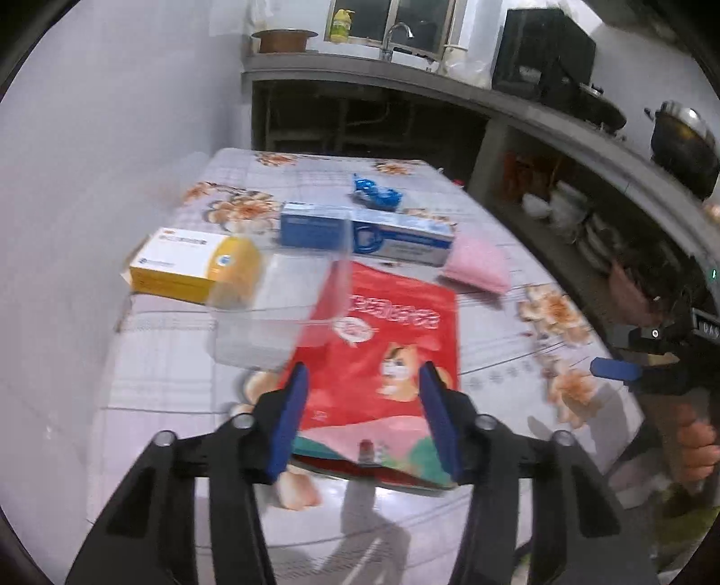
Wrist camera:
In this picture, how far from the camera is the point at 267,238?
~32.0 cm
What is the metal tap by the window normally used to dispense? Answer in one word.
Water
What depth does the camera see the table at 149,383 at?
~16.4 cm
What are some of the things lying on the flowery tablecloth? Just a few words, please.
Red bag, yellow and white box, blue and white box, clear plastic container, pink item, crumpled blue wrapper
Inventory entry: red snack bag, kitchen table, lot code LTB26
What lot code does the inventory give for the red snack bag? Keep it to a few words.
Lot code LTB26
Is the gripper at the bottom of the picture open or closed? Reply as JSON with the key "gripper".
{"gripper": "open"}
